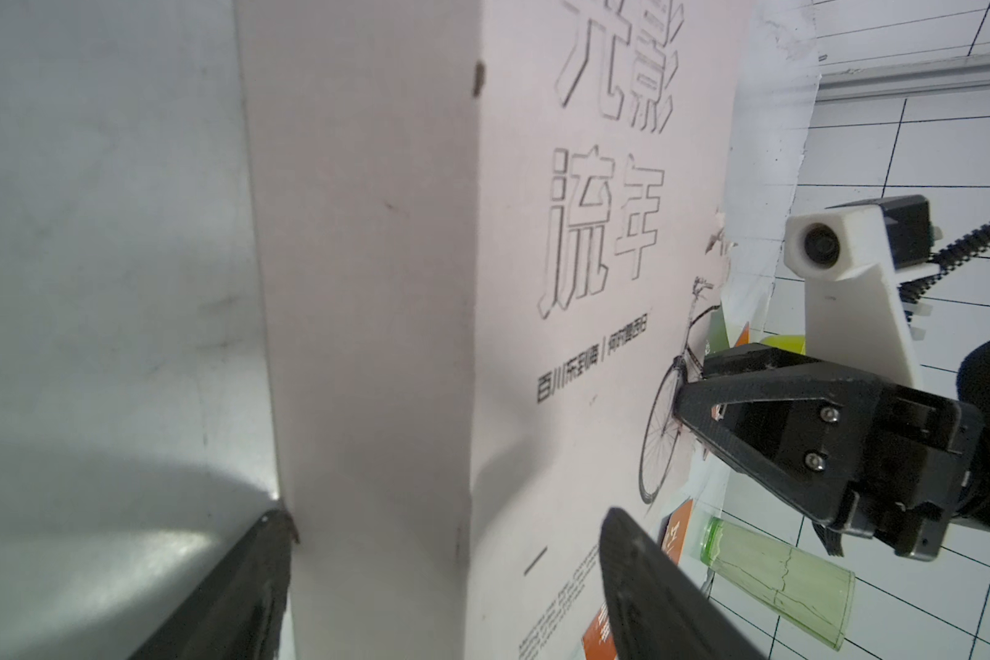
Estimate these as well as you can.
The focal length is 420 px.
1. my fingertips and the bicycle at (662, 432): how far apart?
0.142 meters.
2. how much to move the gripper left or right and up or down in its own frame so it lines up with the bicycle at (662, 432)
Right by 0.105 meters, down by 0.053 meters.
